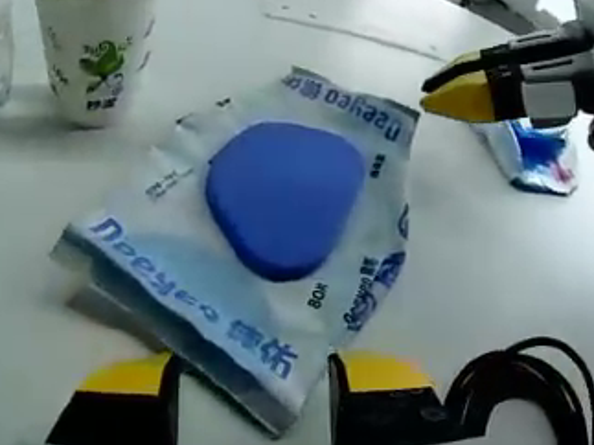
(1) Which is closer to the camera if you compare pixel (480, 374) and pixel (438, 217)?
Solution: Pixel (480, 374).
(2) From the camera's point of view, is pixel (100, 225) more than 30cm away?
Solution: Nope.
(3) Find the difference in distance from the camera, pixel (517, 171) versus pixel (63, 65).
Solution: 15.2cm.
